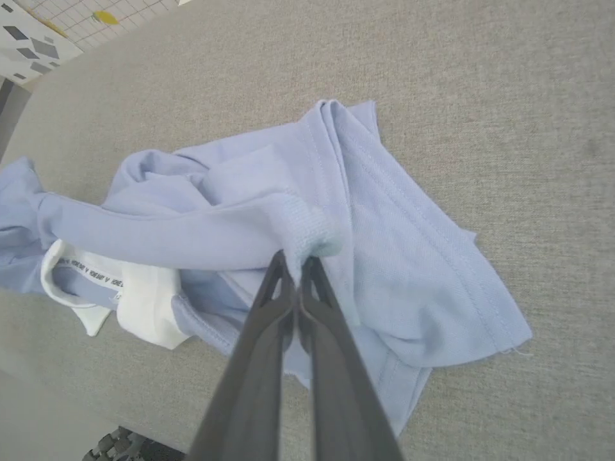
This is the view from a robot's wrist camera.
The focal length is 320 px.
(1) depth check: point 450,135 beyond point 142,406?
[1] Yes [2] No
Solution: [2] No
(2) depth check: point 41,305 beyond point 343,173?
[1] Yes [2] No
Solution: [1] Yes
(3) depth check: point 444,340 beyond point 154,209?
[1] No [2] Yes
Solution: [1] No
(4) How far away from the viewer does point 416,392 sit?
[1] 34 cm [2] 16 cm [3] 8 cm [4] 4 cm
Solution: [2] 16 cm
